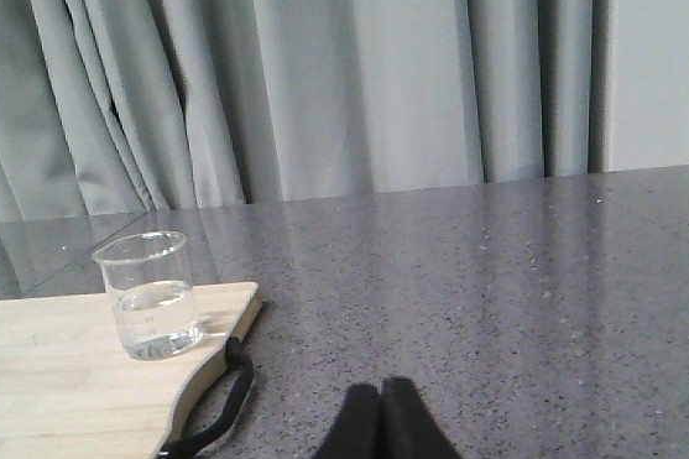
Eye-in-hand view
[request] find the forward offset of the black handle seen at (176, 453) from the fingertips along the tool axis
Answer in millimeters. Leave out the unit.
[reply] 121
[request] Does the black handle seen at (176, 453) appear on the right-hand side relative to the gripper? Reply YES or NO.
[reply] NO.
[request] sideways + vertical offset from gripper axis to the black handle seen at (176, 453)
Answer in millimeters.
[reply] left: 90; down: 100
